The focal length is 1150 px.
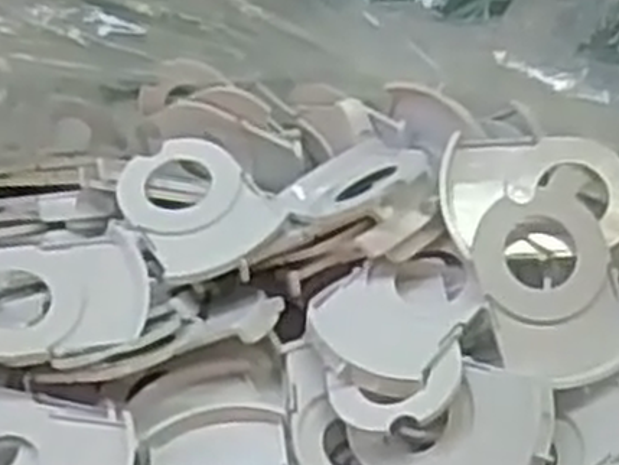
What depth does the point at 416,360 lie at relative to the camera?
1.434 ft

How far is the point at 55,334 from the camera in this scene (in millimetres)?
459

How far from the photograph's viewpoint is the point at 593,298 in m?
0.450

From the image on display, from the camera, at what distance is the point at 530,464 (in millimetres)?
419

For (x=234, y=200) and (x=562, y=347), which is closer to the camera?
(x=562, y=347)

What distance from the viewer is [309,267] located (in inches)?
19.01

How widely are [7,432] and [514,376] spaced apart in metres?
0.199

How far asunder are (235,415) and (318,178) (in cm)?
12.7

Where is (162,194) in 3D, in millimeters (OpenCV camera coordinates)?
(-64, -16, 506)

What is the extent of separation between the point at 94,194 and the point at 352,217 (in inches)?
5.02

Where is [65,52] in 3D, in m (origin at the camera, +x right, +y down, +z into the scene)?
(-0.109, -0.079, 0.522)

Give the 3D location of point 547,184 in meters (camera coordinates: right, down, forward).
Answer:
(0.098, -0.019, 0.472)

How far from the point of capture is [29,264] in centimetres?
47.7

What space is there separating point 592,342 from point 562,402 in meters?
0.027

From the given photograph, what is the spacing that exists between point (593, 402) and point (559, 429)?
0.058 ft

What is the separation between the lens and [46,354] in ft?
1.490

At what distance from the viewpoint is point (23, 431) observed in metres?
0.446

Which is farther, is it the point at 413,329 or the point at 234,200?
the point at 234,200

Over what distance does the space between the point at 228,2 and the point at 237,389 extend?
0.599ft

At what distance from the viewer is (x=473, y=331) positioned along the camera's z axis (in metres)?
0.457
